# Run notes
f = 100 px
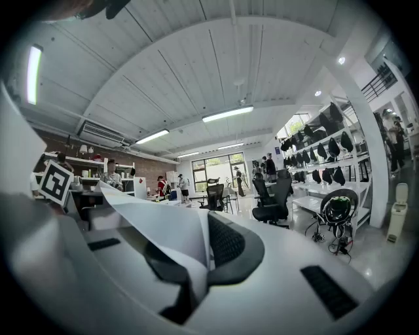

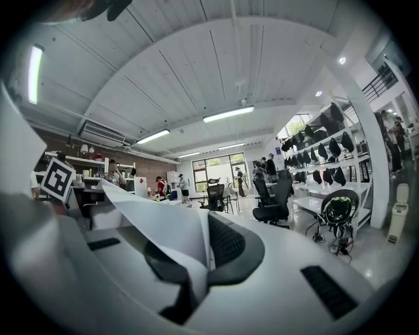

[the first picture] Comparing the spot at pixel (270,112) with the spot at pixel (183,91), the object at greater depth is the spot at pixel (270,112).
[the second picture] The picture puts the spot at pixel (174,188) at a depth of 5.08 metres.
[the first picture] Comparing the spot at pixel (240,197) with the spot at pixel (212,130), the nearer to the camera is the spot at pixel (212,130).
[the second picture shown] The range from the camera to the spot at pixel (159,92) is 1.57 metres.
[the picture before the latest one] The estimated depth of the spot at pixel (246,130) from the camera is 3.70 metres.
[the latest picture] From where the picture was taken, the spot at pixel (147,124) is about 2.43 metres away.
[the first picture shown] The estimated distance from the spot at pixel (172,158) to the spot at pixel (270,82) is 5.19 metres.
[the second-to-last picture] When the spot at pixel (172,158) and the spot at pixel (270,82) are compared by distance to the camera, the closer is the spot at pixel (270,82).
